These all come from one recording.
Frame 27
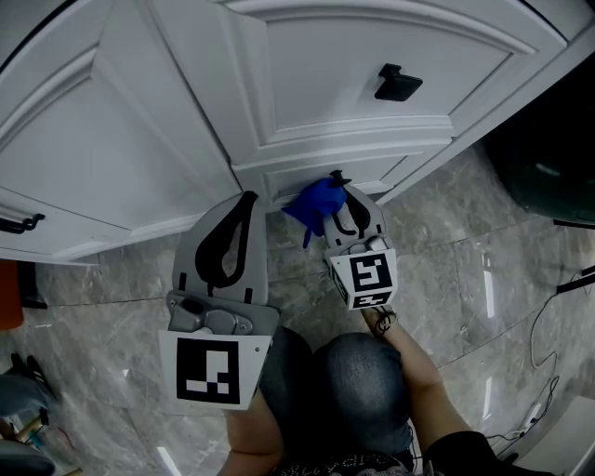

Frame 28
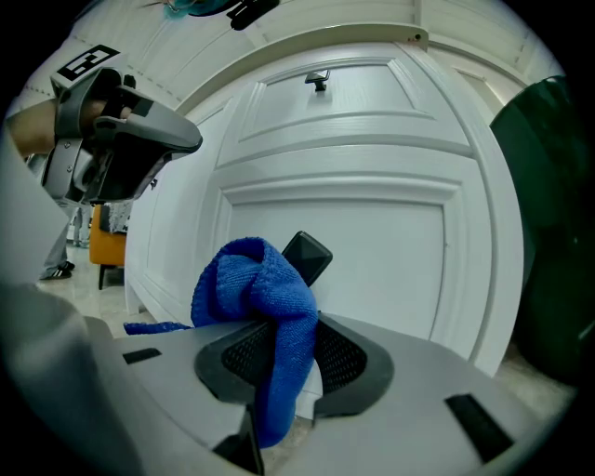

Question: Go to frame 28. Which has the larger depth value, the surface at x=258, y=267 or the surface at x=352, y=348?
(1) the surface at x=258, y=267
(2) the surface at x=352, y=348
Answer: 1

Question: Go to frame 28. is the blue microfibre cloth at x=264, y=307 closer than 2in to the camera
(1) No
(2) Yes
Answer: 1

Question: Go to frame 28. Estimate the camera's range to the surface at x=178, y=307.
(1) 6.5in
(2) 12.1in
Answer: 1

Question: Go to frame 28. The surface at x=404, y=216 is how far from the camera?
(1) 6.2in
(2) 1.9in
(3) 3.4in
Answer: 3

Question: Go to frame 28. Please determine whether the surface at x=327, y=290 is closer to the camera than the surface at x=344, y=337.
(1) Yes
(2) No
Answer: 2

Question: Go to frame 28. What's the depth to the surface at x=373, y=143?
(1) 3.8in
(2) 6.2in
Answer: 1

